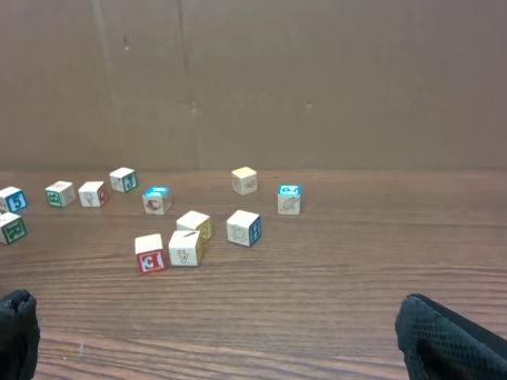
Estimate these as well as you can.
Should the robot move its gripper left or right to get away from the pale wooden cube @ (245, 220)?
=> Left
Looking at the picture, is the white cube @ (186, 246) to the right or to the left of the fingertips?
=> Left
